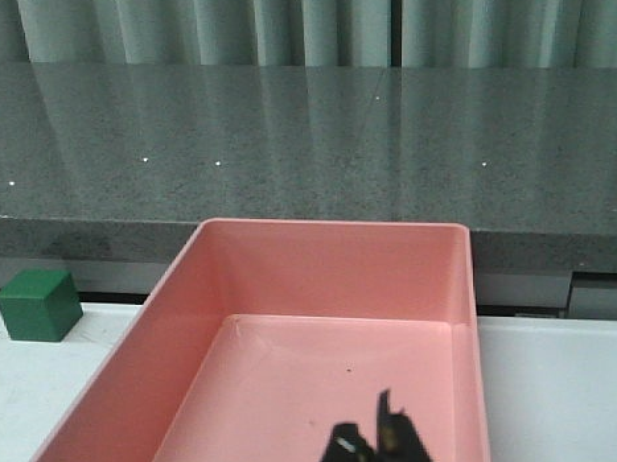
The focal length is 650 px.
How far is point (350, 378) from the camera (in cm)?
54.6
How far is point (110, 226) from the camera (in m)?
0.610
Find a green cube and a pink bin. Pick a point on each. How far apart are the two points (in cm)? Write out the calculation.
Green cube: at (38, 304), depth ~ 58.3 cm
Pink bin: at (270, 334), depth ~ 60.1 cm
Difference across the image ~ 20.5 cm
Depth difference = 60.1 - 58.3 = 1.8 cm
Distance = sqrt(difference across the image**2 + depth difference**2) = sqrt(20.5**2 + 1.8**2) = 20.6 cm
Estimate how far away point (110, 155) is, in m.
0.760
